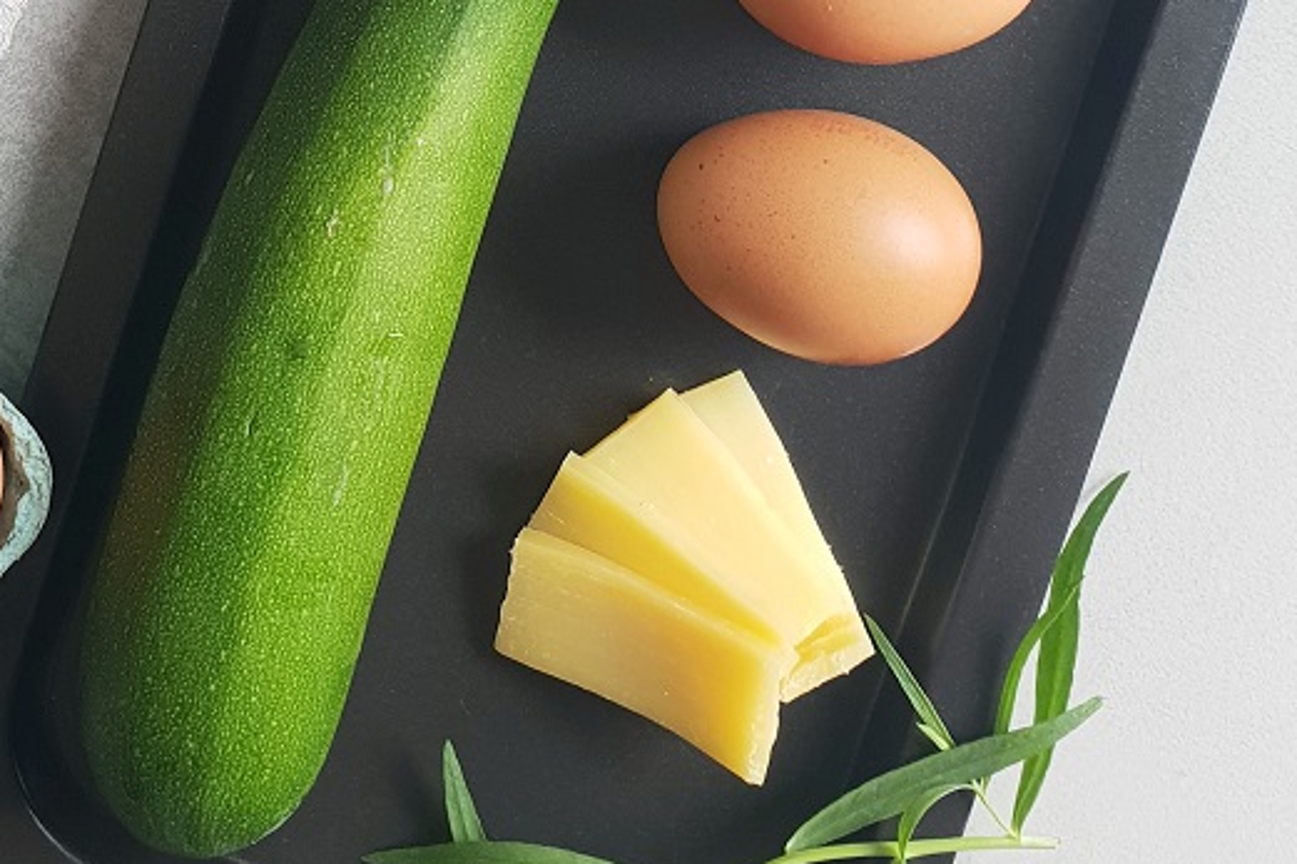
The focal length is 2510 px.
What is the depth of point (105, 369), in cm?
45.7
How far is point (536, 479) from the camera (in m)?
0.462
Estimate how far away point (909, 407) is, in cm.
46.1
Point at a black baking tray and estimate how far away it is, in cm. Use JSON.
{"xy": [596, 262], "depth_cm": 46.0}
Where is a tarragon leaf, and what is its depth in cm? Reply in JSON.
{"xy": [1054, 646], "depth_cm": 43.7}
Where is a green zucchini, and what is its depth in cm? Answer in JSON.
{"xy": [349, 282], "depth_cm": 42.7}
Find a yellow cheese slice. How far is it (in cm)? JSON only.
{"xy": [795, 516], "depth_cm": 45.1}
